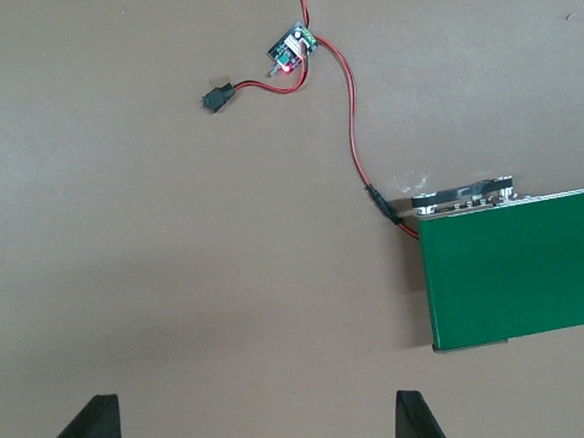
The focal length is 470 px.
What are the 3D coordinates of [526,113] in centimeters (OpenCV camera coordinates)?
(27.9, -12.6, 55.6)

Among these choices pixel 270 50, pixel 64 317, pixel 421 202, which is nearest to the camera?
pixel 421 202

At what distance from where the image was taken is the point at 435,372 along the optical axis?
23.44 inches

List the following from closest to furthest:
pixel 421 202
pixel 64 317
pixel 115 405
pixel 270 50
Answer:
pixel 115 405 → pixel 421 202 → pixel 270 50 → pixel 64 317

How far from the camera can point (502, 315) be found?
51.3 centimetres

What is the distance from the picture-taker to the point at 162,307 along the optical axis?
576mm

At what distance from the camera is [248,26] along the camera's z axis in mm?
536

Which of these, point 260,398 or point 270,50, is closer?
point 270,50

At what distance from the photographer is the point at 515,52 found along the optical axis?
547 millimetres

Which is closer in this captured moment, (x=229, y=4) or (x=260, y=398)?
(x=229, y=4)

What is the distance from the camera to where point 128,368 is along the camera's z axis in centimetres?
58.5

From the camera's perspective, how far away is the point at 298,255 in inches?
22.53

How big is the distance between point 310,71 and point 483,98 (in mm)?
206

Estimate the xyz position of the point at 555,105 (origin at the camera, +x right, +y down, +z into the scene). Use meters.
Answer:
(0.313, -0.134, 0.556)

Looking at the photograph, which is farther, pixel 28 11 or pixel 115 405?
pixel 28 11

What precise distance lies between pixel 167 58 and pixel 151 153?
0.110 metres

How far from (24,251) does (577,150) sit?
2.229 feet

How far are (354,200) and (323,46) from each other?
0.182m

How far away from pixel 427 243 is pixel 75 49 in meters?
0.453

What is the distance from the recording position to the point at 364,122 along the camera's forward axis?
1.817 feet

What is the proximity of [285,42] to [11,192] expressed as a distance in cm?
36.9

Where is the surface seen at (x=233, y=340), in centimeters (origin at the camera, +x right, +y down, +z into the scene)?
(-7.3, 15.2, 58.4)

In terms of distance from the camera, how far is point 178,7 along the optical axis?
1.745 feet
